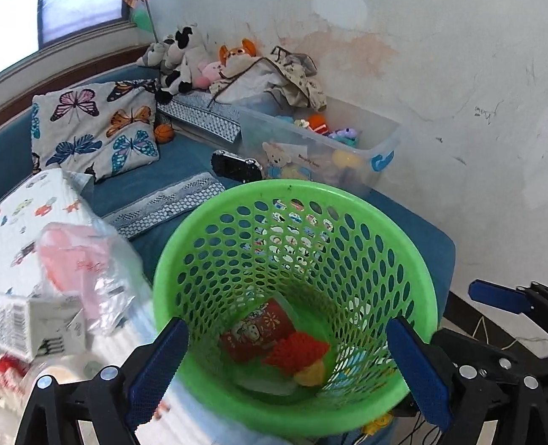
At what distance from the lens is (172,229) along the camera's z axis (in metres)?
0.669

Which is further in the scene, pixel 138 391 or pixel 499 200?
pixel 499 200

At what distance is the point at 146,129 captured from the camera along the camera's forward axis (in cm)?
95.6

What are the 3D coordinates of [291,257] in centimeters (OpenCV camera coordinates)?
(2.6, 5.2, 38.3)

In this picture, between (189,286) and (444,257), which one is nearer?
(189,286)

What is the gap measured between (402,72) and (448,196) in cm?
40.5

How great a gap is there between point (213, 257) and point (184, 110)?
3.002 ft

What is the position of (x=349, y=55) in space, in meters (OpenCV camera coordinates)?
(0.228, -0.535, 0.671)

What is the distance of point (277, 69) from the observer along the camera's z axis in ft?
2.439

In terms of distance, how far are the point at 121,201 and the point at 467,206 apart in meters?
1.107

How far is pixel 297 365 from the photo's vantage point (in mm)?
335

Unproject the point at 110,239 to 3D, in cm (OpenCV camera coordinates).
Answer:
(-12.9, 1.0, 17.6)

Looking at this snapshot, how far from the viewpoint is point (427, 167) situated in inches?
27.26

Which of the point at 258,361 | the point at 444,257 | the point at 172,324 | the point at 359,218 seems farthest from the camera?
the point at 444,257

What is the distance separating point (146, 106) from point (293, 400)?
3.873 feet

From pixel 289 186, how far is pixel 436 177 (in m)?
0.616

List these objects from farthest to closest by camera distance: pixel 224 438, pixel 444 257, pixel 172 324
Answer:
pixel 444 257
pixel 224 438
pixel 172 324

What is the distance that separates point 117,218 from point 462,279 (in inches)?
46.51

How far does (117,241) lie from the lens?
181 mm

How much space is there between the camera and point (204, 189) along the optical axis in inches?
30.81

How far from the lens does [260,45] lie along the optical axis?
2.801 feet

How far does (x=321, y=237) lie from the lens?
348 mm

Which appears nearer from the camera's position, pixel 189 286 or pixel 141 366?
pixel 141 366
